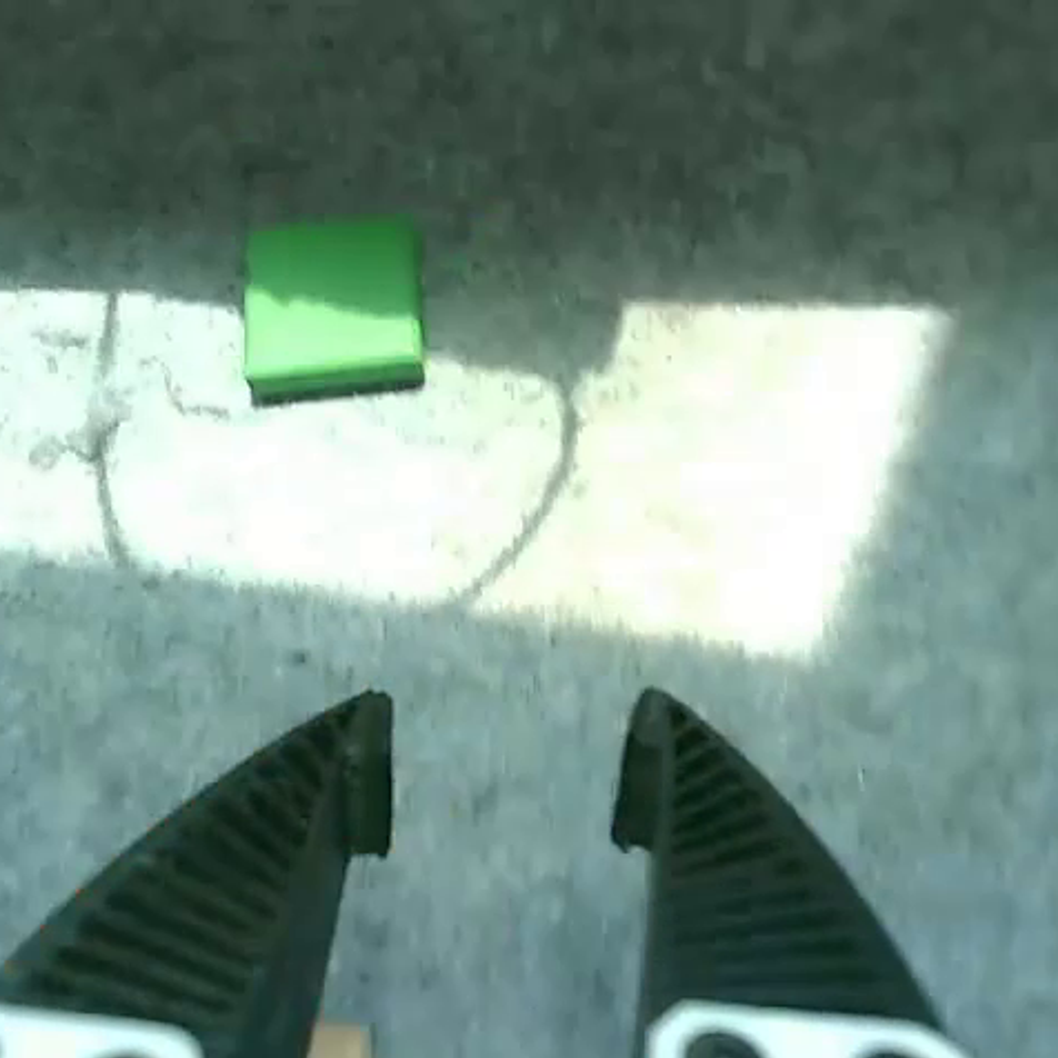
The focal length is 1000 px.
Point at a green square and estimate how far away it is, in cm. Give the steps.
Location: (330, 301)
Edge pixels: (245, 315), (418, 302)
Size in pixels = √((418 − 245)² + (315 − 302)²) = 173 px
Real size ≈ 3.5 cm
Depth = focal length × real size ÷ size in pixels = 1000 × 3.5 ÷ 173 = 20.2 cm
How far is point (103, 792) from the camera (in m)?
0.180
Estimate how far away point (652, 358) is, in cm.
20.0
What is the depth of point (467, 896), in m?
0.168
